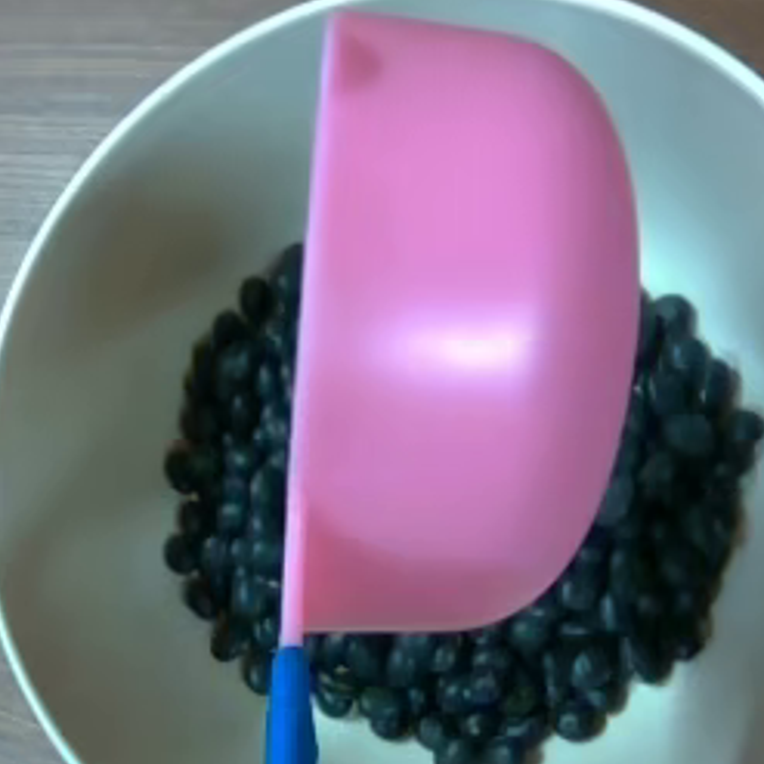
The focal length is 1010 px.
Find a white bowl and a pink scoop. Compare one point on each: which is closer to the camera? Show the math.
White bowl: at (174, 218), depth ≈ 22.2 cm
Pink scoop: at (471, 270), depth ≈ 10.0 cm
Comparison: 10.0 < 22.2
Closer: pink scoop
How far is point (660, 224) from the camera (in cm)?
20.3
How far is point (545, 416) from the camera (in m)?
0.101
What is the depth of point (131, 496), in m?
0.238
